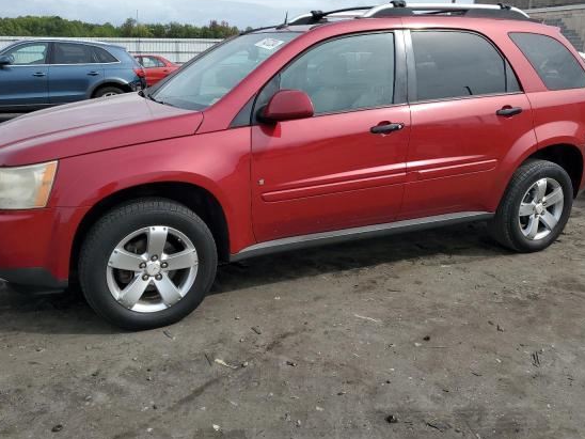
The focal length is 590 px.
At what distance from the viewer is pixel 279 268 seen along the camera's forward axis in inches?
165

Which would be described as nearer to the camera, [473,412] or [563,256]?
[473,412]

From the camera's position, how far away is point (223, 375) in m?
2.85

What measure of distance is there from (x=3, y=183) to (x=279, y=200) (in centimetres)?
148

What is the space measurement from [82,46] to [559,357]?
10448 millimetres

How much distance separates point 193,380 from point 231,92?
1.62 meters

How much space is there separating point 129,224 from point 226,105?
0.88 meters

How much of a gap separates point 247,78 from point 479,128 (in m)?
1.65

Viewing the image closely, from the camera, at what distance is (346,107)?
3.61 m

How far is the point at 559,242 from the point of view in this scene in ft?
15.9

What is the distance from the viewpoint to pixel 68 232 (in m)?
2.97

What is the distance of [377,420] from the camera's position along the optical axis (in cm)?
254

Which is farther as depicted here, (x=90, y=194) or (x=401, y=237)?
(x=401, y=237)

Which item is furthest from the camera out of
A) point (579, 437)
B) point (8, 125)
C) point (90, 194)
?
point (8, 125)

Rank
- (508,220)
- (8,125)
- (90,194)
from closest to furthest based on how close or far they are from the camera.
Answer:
1. (90,194)
2. (8,125)
3. (508,220)

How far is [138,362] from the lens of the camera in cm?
294

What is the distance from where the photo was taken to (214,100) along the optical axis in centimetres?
345

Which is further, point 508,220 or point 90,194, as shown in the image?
point 508,220

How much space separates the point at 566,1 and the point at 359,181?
182ft

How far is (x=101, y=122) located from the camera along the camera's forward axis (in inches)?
129

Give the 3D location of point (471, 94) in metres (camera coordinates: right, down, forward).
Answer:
(1.21, -0.85, 4.01)

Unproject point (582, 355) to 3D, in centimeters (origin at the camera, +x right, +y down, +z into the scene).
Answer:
(151, 71, 312)

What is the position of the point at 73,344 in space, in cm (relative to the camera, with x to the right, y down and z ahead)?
(-117, 67, 311)
